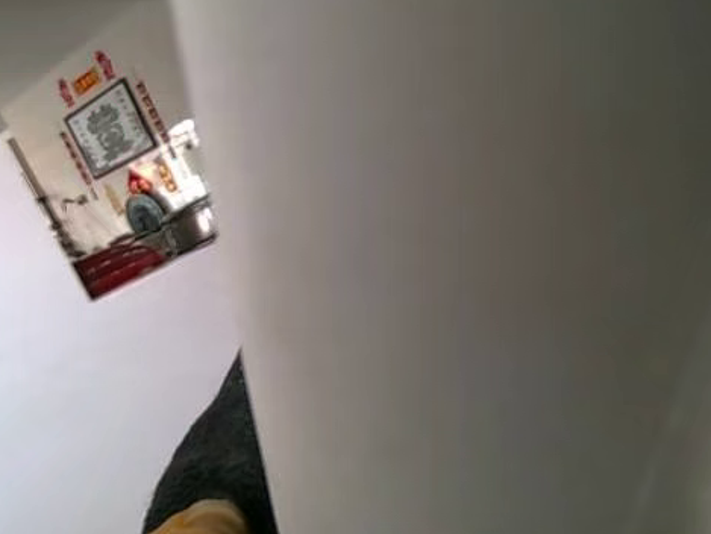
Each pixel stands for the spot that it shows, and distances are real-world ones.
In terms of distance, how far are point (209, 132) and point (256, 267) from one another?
0.40 inches

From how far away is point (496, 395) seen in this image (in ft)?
0.140

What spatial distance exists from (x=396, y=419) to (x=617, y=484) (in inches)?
0.73

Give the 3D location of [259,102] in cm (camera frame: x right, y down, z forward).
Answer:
(-0.6, -1.1, 4.0)

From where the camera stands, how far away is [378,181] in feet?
0.129

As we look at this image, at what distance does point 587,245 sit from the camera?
0.038 m

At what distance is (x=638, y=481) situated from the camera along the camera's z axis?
0.151ft

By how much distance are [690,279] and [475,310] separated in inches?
0.55

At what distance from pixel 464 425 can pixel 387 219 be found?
1.6cm

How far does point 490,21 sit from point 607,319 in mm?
20

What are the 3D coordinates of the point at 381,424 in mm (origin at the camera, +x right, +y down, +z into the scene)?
(2, 12, 45)

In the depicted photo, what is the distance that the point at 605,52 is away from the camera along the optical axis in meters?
0.036

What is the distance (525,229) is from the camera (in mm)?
38

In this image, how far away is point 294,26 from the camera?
3.8 cm

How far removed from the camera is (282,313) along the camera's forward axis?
0.148ft

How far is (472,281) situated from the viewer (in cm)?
4.0

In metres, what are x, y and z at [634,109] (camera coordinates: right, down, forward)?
(0.017, -0.010, 0.036)
